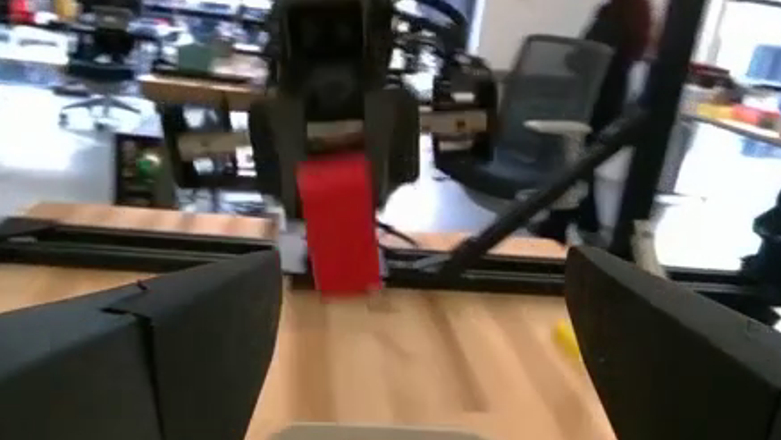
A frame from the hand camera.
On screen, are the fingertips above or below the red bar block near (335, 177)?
below

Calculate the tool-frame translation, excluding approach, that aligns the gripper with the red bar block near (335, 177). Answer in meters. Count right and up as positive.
(-0.027, -0.035)

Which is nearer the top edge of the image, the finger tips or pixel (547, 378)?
the finger tips

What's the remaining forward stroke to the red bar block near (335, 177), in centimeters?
14.7

